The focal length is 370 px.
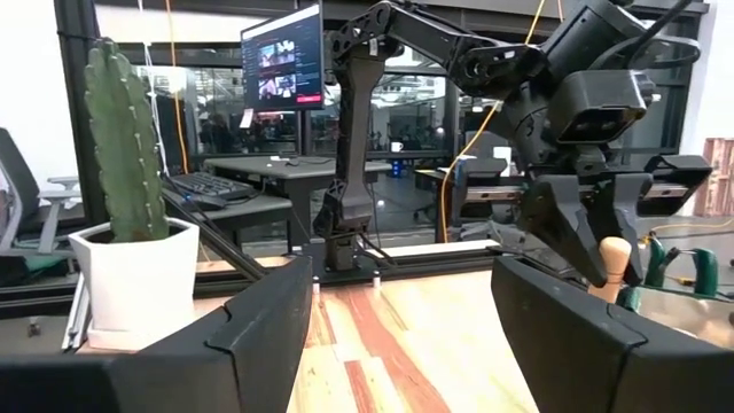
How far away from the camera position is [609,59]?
11.15 inches

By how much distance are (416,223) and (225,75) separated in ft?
7.470

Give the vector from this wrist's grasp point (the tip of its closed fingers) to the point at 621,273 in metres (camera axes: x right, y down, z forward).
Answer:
(0.150, 0.025, 0.129)

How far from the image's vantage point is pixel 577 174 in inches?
10.94

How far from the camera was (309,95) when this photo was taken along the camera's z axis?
46.67 inches

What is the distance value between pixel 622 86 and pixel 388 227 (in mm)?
3645

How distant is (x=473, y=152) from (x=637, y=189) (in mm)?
2352

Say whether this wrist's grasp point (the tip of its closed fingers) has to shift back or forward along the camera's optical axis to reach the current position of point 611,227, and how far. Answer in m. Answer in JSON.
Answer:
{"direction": "forward", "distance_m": 0.150}

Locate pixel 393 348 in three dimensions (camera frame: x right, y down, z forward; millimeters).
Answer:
(24, 177, 460)

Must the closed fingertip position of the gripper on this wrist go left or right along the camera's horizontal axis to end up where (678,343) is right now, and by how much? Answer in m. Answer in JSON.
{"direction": "right", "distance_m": 0.038}

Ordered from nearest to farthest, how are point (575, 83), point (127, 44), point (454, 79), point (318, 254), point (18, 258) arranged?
point (575, 83) → point (454, 79) → point (318, 254) → point (18, 258) → point (127, 44)

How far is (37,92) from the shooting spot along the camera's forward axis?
2.547 metres

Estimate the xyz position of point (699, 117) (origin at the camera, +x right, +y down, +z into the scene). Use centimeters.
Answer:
(364.5, -99.4, 410.9)

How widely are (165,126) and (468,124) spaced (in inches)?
105.07

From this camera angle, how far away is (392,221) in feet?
12.743

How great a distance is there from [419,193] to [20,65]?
10.834ft

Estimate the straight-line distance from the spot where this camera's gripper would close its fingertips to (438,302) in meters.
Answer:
0.500

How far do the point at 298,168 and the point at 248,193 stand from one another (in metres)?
0.183

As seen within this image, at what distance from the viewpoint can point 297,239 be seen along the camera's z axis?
110.3 centimetres

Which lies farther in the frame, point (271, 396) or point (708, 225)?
point (708, 225)

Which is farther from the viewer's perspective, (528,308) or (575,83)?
(575,83)

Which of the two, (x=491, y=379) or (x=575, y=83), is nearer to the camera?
(x=575, y=83)

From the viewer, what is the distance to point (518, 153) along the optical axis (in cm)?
31.3

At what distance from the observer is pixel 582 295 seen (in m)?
0.078

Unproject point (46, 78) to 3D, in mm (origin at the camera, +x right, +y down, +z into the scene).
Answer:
(-2292, -890, 2553)

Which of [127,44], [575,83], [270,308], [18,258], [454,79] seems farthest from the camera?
[127,44]

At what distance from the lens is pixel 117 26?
2.475 meters
